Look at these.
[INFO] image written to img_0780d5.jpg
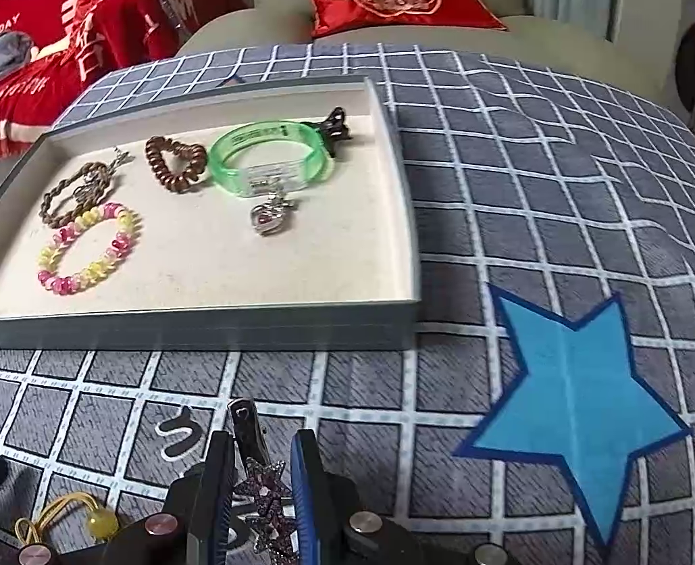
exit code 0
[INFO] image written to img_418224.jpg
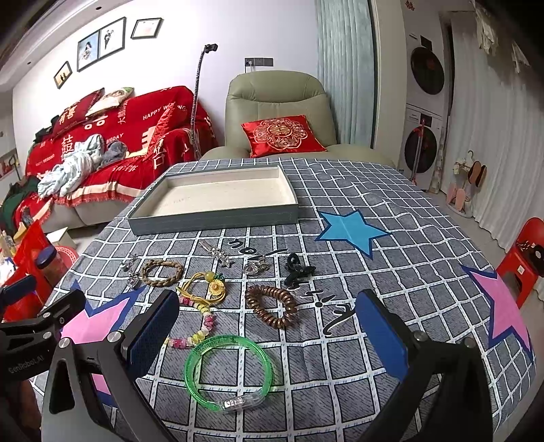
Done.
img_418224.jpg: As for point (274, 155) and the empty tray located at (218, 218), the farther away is point (274, 155).
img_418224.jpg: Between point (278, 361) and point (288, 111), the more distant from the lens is point (288, 111).
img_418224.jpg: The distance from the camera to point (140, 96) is 127.7 cm.
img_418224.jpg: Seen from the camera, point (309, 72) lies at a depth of 152.5 cm.
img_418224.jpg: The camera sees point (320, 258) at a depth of 27.2 cm.
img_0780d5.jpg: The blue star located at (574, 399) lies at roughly 16.6 cm from the camera.
